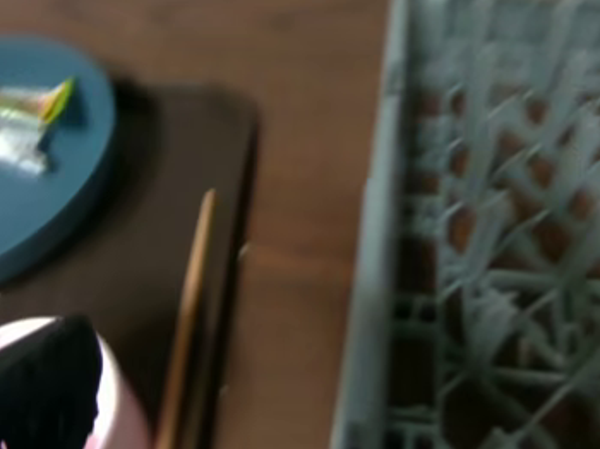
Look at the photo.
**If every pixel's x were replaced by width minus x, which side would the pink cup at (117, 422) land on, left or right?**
right

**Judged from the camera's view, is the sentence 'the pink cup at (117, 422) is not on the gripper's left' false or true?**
false

